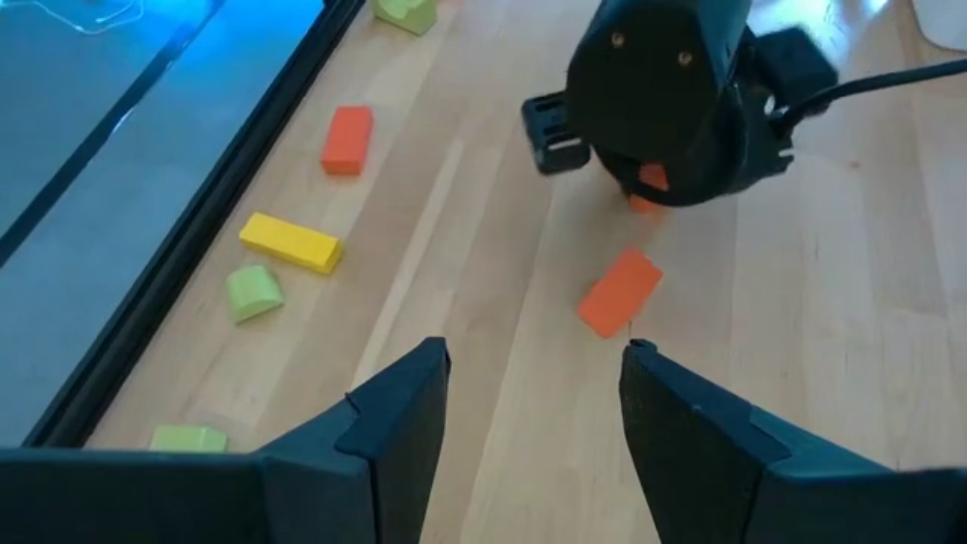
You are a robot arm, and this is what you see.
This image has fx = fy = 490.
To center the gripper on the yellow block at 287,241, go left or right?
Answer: left
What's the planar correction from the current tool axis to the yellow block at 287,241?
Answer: left: 0.156 m, down: 0.041 m
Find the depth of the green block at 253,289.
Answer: 0.335 m
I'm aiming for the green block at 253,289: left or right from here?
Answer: left
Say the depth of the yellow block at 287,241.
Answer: 0.355 m
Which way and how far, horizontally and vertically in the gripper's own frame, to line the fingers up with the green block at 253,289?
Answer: left: 0.172 m, down: 0.067 m
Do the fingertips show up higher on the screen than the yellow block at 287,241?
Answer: no
